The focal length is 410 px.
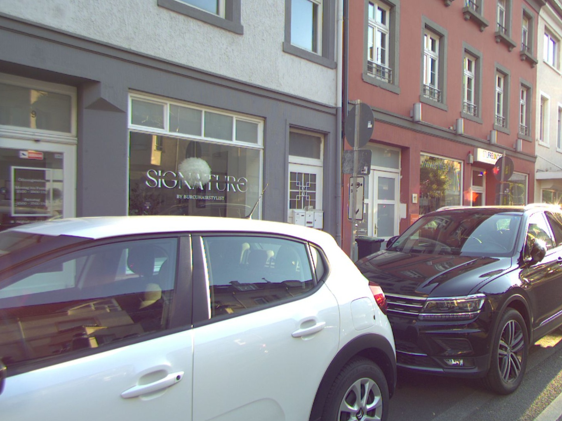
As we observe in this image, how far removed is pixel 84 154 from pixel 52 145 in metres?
0.48

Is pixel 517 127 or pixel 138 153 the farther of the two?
pixel 517 127

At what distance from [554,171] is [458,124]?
7.22 metres

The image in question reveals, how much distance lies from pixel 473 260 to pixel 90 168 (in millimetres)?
4914

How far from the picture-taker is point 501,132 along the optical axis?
13753mm

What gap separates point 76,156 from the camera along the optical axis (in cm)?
602

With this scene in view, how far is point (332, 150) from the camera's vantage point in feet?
27.6

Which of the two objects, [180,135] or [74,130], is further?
[180,135]

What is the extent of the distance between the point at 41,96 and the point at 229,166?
3.81 meters

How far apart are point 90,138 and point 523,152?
49.3 ft

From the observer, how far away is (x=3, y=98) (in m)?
5.52

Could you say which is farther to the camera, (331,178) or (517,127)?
(517,127)

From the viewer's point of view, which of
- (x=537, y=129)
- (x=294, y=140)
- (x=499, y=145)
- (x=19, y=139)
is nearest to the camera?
(x=19, y=139)

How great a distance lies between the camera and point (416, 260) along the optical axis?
3911 mm

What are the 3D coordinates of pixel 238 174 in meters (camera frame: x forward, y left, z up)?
(8.65, 0.88, 0.73)

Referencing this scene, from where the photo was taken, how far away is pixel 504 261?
138 inches

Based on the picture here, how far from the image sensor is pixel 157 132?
6224mm

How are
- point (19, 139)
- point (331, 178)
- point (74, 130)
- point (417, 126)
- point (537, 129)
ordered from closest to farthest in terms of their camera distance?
point (19, 139), point (74, 130), point (331, 178), point (417, 126), point (537, 129)

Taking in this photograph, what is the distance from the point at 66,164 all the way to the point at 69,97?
92cm

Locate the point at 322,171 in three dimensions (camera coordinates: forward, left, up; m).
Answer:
(8.52, -0.88, 0.79)

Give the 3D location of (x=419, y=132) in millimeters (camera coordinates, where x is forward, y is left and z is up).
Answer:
(10525, -3657, 1970)

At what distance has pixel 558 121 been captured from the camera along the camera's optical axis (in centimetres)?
1778

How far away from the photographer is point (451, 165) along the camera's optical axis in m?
12.5
